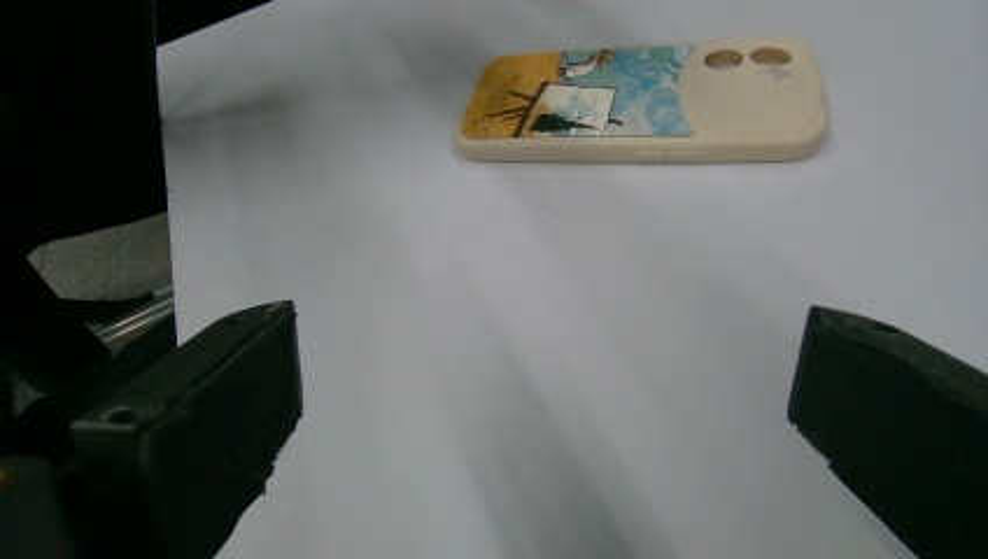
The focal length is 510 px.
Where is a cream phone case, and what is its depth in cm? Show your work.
Position in the image: (711, 101)
Edge pixels: (469, 101), (821, 101)
Size in pixels = 821 − 469 = 352 px
Real size ≈ 16.4 cm
Depth = focal length × real size ÷ size in pixels = 510 × 16.4 ÷ 352 = 23.8 cm
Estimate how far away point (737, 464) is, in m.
0.152
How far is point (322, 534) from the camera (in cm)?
16.7
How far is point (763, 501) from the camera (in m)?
0.145
